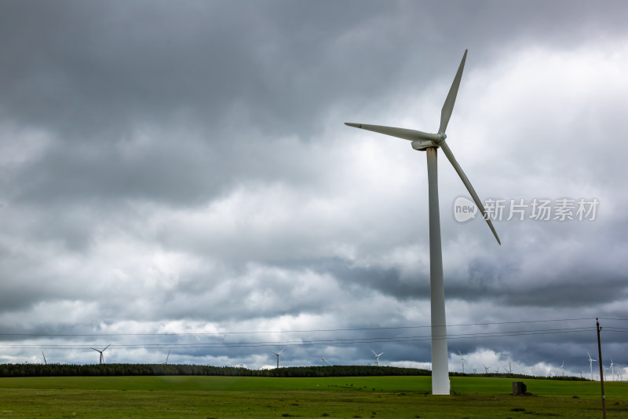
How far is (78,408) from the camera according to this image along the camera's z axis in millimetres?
69750

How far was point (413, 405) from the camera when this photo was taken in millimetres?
77375

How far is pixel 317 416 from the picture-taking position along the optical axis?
5950cm

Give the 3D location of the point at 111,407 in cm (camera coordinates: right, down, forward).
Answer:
(-2537, 2473, 7219)

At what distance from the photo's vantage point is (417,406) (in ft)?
249

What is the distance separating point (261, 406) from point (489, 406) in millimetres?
30594

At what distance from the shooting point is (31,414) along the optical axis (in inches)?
2340

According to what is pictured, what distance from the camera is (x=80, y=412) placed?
2501 inches

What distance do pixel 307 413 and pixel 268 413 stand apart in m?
4.48

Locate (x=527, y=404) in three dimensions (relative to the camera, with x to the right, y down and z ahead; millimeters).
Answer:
(29450, 26802, 79500)

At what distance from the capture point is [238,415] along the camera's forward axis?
61.1 metres

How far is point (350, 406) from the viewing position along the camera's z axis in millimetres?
74625

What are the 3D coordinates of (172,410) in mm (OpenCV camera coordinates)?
(-16655, 23621, 67875)

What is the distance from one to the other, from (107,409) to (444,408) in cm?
4122

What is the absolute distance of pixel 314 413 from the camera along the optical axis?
62688 mm
